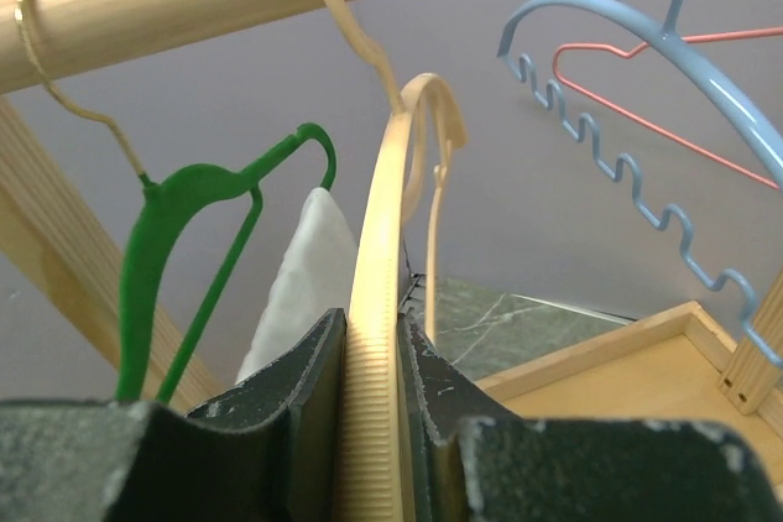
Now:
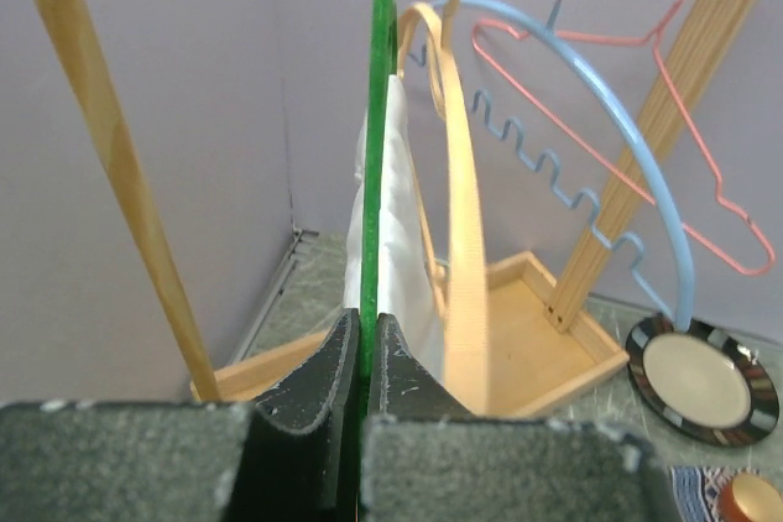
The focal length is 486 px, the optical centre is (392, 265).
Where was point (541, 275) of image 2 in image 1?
[712, 334]
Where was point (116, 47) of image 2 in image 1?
[164, 124]
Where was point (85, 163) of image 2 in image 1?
hidden
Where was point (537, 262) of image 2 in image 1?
[706, 317]
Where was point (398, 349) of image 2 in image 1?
on the gripper
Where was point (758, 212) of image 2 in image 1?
out of view
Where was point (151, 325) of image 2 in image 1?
hidden
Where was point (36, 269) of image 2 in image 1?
[85, 361]
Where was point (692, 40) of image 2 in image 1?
out of view
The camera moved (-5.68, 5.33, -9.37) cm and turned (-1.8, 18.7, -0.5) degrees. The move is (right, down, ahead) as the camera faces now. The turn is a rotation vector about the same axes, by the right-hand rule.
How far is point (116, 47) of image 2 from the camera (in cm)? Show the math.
Same point in image 1: (164, 124)
Lens distortion: small
Corrected for the turn = (164, 124) rotated by (1.8, -18.7, 0.5) degrees = (-77, 65)
Shift in x = -77 - 116 = -193 px
Pixels from centre = -77 - 392 = -469 px
Depth = (focal length * move right - pixels from centre * move ahead) / shift = (486 * (-5.68) - (-469) * (-9.37)) / (-193) = (-2760.48 - 4394.53) / (-193) = -7155.01 / (-193) = 37.1 cm
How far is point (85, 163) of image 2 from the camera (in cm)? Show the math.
Same point in image 1: hidden, so can't triangulate
Estimated depth ≈ 36.8 cm
